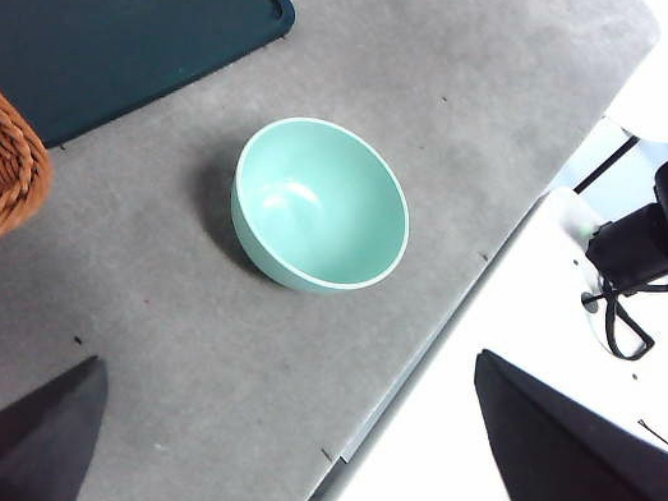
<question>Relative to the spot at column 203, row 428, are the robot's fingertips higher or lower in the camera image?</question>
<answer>Higher.</answer>
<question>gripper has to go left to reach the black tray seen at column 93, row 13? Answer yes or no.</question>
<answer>Yes.</answer>
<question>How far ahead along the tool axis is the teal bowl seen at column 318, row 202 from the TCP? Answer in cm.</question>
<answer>Roughly 29.7 centimetres.</answer>
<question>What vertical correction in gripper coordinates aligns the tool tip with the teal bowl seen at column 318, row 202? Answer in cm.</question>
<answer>5.8 centimetres down.</answer>
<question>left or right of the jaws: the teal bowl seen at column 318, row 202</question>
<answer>Right.</answer>
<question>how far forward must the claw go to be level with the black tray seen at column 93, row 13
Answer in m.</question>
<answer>Roughly 0.332 metres.</answer>
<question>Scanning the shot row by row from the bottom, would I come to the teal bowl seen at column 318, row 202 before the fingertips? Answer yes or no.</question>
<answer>No.</answer>
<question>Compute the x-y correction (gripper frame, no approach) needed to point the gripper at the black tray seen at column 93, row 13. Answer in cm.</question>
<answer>14.1 centimetres to the left, then 7.0 centimetres up.</answer>
